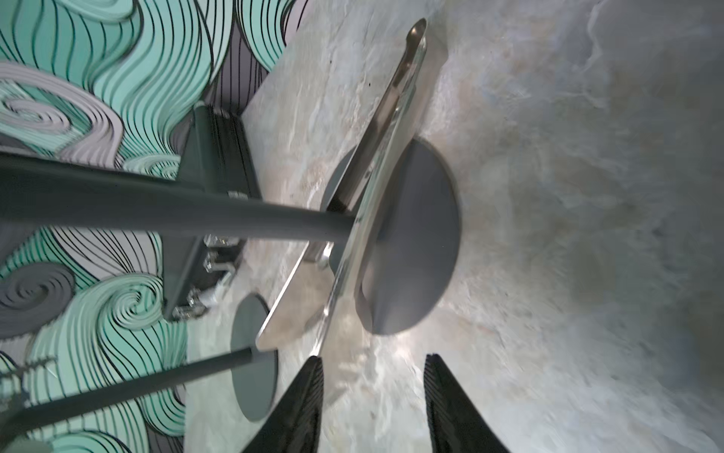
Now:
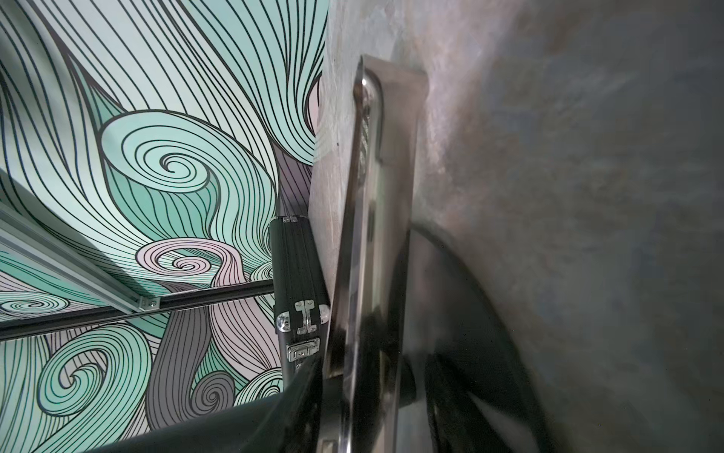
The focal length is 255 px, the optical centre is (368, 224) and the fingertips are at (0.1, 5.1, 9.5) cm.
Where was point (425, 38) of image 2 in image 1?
[453, 29]
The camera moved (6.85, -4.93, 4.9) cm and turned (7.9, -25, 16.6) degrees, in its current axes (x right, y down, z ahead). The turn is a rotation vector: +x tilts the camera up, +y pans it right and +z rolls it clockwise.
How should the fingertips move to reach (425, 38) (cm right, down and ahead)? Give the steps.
Match in image 1: (453, 29)
Lens distortion: small, but non-square pixels can throw off triangulation
Estimated depth ≈ 10.2 cm
Right of the camera ≈ 2.3 cm
Down from the camera ≈ -6.9 cm
Offset = (right, down, depth) - fingertips = (2.3, -6.9, 10.2) - (0.1, 5.1, 9.5) = (2.2, -12.0, 0.7) cm
Between the fingers? no
